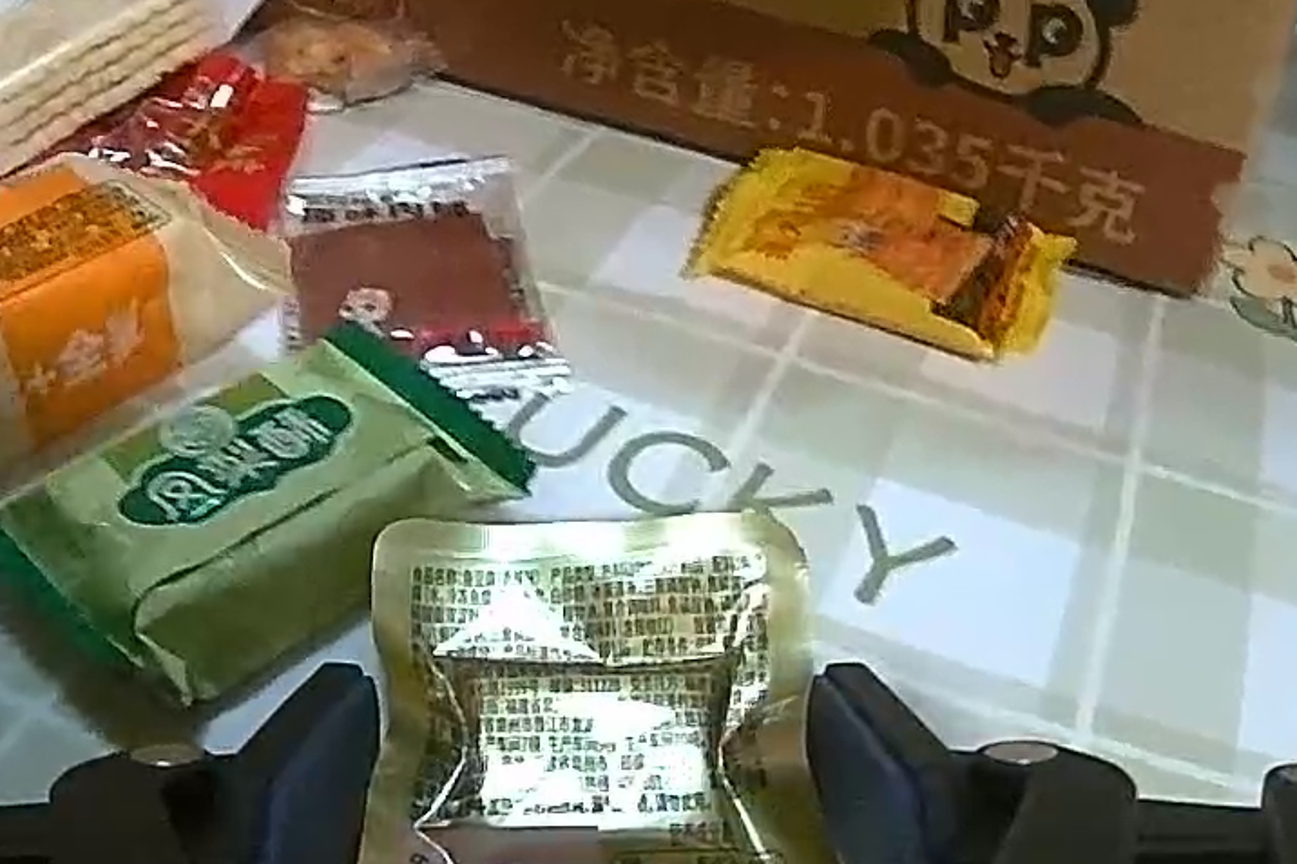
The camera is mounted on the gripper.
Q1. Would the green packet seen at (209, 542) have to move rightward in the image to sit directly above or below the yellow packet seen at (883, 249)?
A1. yes

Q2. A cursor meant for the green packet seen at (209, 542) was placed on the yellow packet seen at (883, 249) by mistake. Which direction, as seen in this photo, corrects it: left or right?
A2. left

